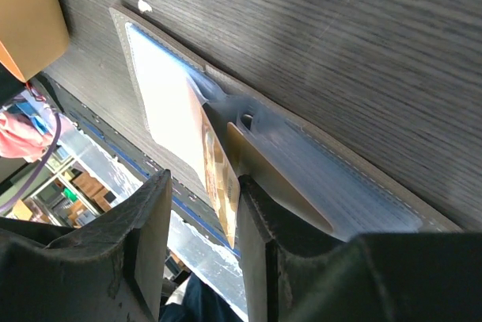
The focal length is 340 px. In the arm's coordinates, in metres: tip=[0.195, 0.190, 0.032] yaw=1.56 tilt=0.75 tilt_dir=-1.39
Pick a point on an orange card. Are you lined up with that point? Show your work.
Orange card: pixel (221, 168)
Where the gripper would land if it went straight down: (214, 167)
Error right in the image ≈ 0.004 m
Error up in the image ≈ 0.004 m
Image right, in the arm's axes = (cos(yaw), sin(yaw)) = (cos(1.56), sin(1.56)) = (0.011, 1.000)
Image up, in the arm's axes = (-sin(yaw), cos(yaw)) = (-1.000, 0.011)
Move = error right · image right + error up · image up = 0.004 · (0.011, 1.000) + 0.004 · (-1.000, 0.011) = (-0.004, 0.004) m
Goal = tip + move = (0.195, 0.190) + (-0.004, 0.004) = (0.191, 0.194) m
Distance to move = √((-0.004)² + 0.004²) = 0.006 m
Lined up (within 0.02 m)? 0.006 < 0.02, so yes
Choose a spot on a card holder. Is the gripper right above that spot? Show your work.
Card holder: pixel (345, 181)
Where the gripper would land if it went straight down: (214, 167)
Error right in the image ≈ 0.047 m
Error up in the image ≈ 0.035 m, ignoring height (the point only appears below the landing spot because of the viewpoint)
Image right, in the arm's axes = (cos(yaw), sin(yaw)) = (cos(1.56), sin(1.56)) = (0.011, 1.000)
Image up, in the arm's axes = (-sin(yaw), cos(yaw)) = (-1.000, 0.011)
Move = error right · image right + error up · image up = 0.047 · (0.011, 1.000) + 0.035 · (-1.000, 0.011) = (-0.034, 0.047) m
Goal = tip + move = (0.195, 0.190) + (-0.034, 0.047) = (0.161, 0.237) m
Distance to move = √((-0.034)² + 0.047²) = 0.058 m
Lined up (within 0.02 m)? 0.058 ≥ 0.02, so no
